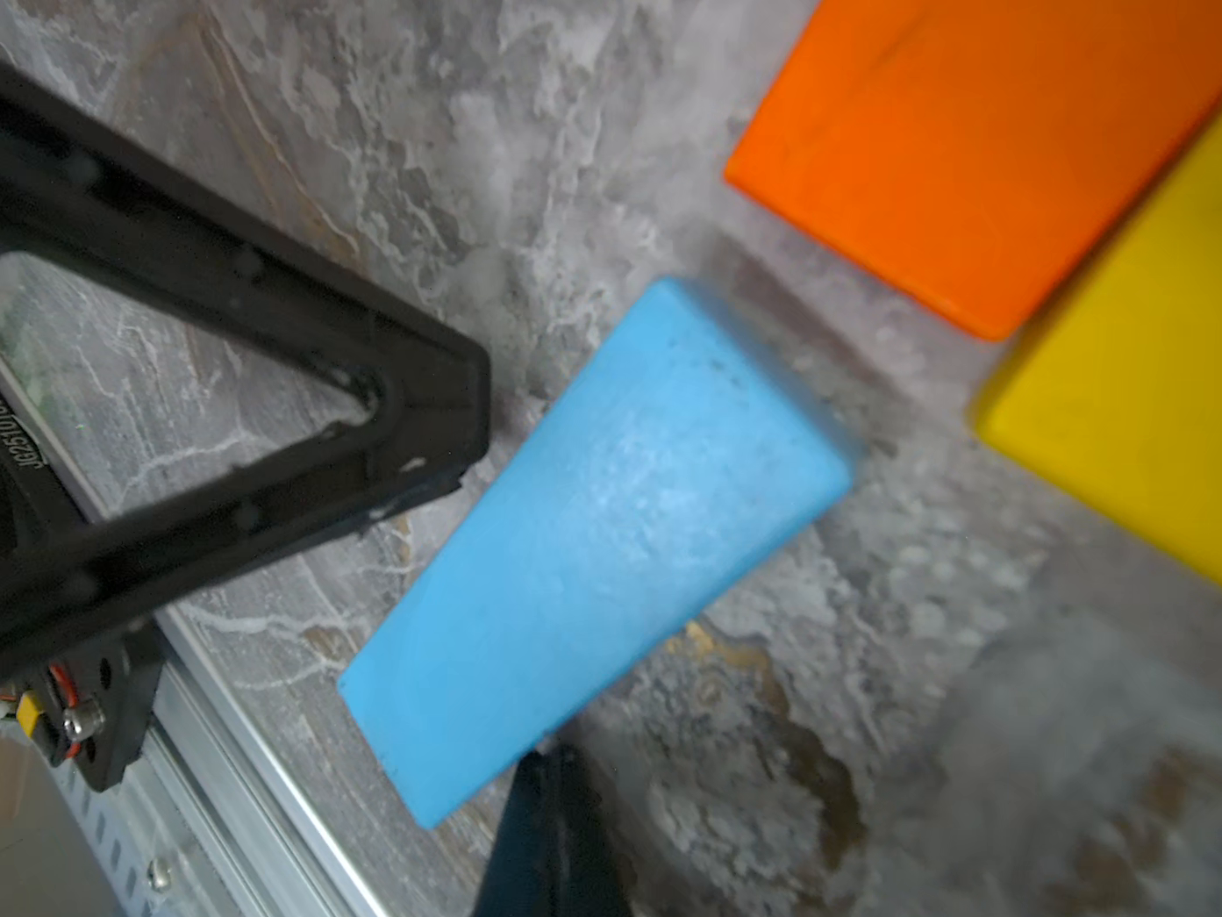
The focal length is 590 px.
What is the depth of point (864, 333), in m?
0.065
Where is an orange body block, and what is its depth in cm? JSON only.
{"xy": [1005, 70], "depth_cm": 4.5}
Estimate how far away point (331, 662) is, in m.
0.125
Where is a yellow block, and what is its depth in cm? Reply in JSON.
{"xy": [1216, 392], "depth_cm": 4.1}
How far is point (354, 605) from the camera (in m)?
0.118
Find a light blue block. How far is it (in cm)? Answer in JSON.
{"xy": [684, 458], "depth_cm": 6.3}
